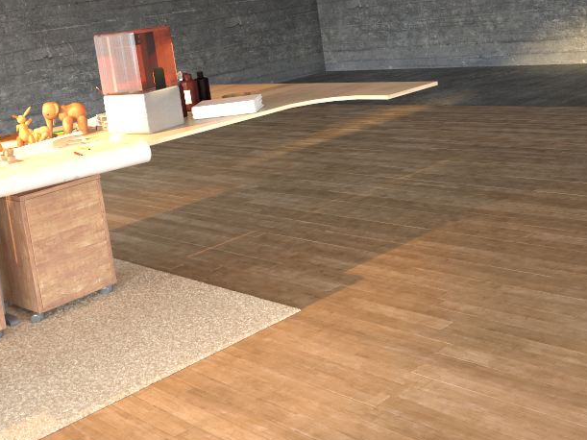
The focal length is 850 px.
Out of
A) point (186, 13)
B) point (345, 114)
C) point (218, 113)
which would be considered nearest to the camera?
point (218, 113)

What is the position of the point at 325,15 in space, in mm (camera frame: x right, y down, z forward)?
(493, -3122, 12762)

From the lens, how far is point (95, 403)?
2.95 meters

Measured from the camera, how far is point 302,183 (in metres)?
5.66

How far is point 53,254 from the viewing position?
3.76 m

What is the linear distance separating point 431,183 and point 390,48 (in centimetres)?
723

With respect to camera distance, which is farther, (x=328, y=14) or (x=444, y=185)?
(x=328, y=14)

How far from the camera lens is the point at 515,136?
6141mm

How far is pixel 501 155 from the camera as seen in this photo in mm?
5655

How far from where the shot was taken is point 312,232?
4.53 metres

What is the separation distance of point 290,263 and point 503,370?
148 cm

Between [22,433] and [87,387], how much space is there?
0.31 meters

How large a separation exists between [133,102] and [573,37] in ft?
25.0

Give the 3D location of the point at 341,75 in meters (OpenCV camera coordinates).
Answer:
(0.70, -2.10, 12.23)

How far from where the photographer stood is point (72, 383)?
3.12m

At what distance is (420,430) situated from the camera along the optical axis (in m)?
2.53

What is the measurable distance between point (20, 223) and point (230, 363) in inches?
46.8

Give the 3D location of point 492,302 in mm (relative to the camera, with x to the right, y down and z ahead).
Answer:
(757, 305, 3336)

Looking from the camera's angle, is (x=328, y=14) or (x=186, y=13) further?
(x=328, y=14)

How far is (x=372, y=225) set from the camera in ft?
14.8

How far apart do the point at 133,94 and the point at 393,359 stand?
5.32ft

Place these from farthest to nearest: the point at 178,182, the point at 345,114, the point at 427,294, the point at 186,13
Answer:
the point at 186,13
the point at 345,114
the point at 178,182
the point at 427,294

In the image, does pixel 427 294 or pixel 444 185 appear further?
pixel 444 185
